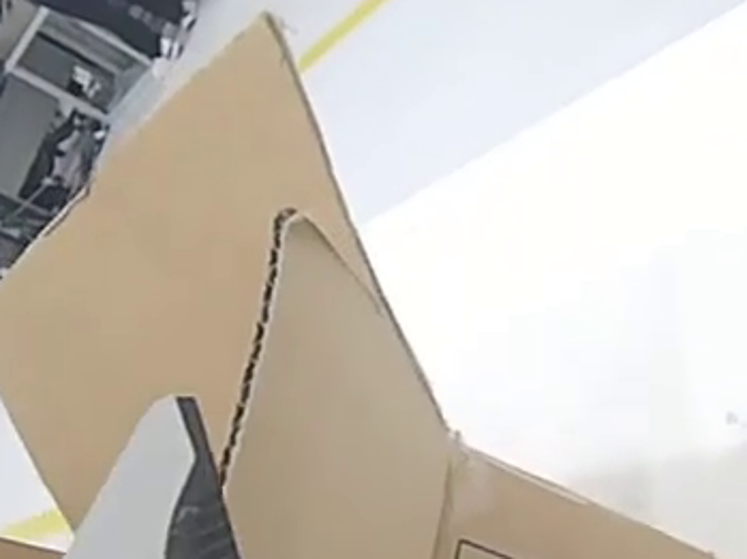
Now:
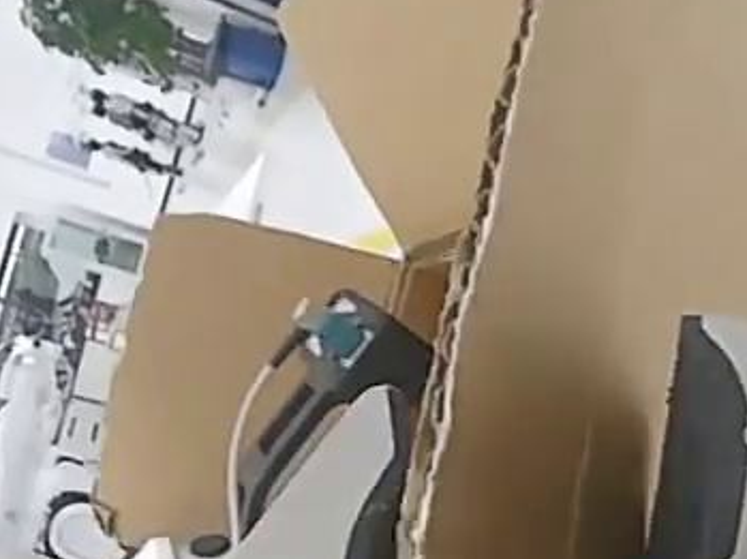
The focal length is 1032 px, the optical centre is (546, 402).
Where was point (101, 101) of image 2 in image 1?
out of view
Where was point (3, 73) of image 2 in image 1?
out of view
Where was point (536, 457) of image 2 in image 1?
out of view
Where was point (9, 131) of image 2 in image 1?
out of view
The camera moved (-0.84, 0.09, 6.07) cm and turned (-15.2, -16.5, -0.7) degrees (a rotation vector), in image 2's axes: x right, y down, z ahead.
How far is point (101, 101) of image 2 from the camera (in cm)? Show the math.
In image 1: out of view, so can't triangulate
Depth ≈ 632.3 cm
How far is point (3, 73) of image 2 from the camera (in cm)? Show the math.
In image 1: out of view, so can't triangulate
Depth ≈ 645.6 cm
